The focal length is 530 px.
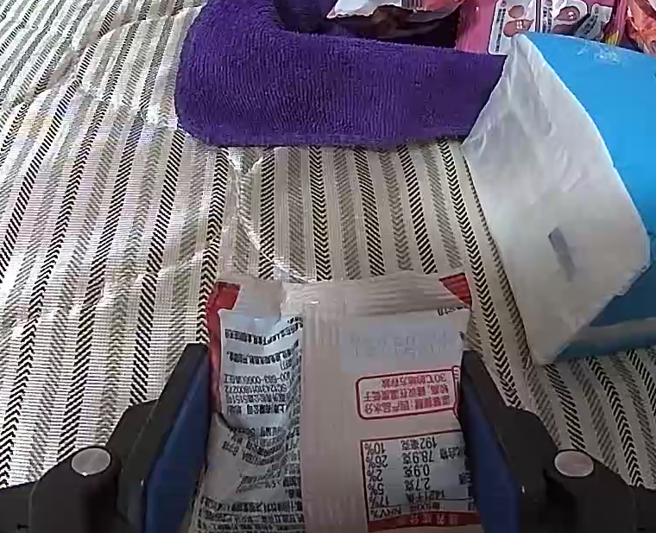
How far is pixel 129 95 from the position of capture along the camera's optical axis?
0.597 ft

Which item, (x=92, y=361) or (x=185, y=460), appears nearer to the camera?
(x=185, y=460)

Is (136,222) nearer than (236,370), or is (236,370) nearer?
(236,370)

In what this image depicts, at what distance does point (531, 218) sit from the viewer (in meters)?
0.14

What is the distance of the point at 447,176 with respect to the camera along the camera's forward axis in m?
0.18

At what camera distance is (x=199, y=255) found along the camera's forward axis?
0.14 meters

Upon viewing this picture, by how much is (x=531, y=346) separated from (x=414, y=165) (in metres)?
0.07

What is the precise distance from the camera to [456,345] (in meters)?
0.11

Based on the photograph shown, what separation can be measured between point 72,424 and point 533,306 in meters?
0.12

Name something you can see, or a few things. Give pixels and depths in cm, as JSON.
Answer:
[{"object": "purple towel", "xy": [307, 76], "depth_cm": 15.3}, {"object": "white snack packet", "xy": [342, 430], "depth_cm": 10.6}]

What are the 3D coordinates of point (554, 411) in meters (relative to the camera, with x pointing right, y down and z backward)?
(0.060, 0.040, -0.130)

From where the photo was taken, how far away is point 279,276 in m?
0.14

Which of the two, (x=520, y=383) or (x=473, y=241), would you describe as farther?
(x=473, y=241)

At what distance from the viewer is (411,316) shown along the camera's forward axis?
117 millimetres

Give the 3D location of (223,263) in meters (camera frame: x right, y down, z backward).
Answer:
(-0.029, -0.001, -0.145)

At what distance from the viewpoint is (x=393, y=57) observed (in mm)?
151

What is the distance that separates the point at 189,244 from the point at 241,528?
0.259 feet
